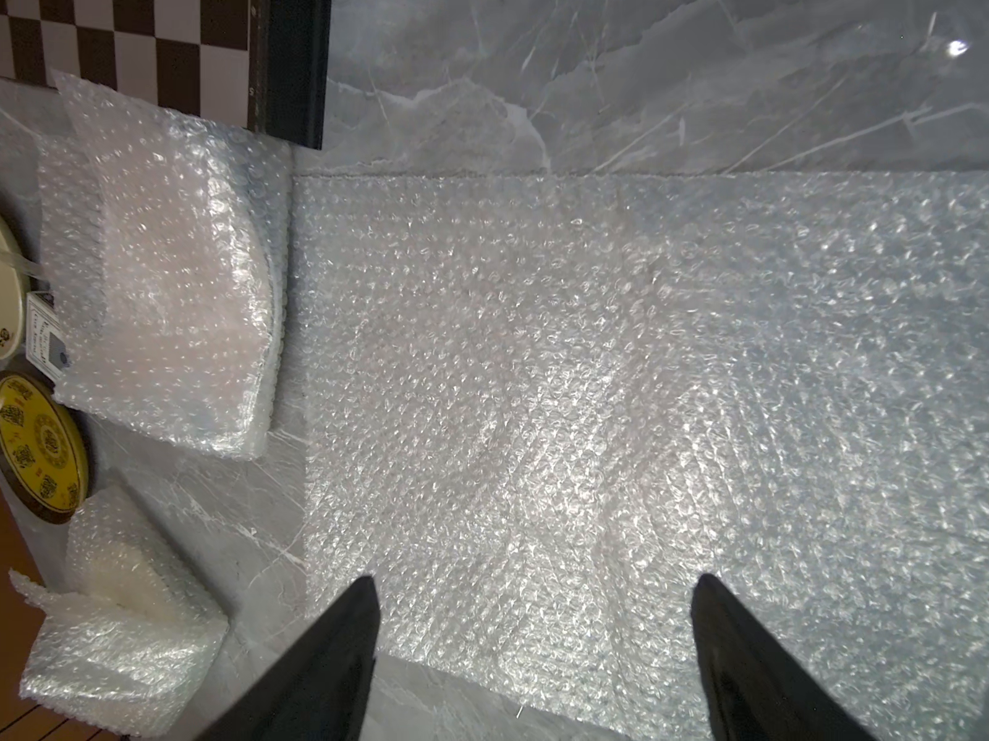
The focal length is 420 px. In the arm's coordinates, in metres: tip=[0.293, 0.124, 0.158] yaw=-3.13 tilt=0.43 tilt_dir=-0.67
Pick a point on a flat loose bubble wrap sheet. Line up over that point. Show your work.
Flat loose bubble wrap sheet: at (661, 385)
Spot straight below the gripper: (628, 408)
Error right in the picture ≈ 0.017 m
Error up in the picture ≈ 0.015 m
Picture right, in the arm's axes = (cos(yaw), sin(yaw)) = (cos(-3.13), sin(-3.13)) = (-1.000, -0.012)
Picture up, in the arm's axes = (-sin(yaw), cos(yaw)) = (0.012, -1.000)
Move = error right × picture right + error up × picture up = 0.017 × (-1.000, -0.012) + 0.015 × (0.012, -1.000) = (-0.017, -0.015) m
Target = tip + move = (0.293, 0.124) + (-0.017, -0.015) = (0.276, 0.109) m
Distance to move = √((-0.017)² + (-0.015)²) = 0.023 m
Lined up to begin with (within 0.02 m)? 0.023 ≥ 0.02, so no
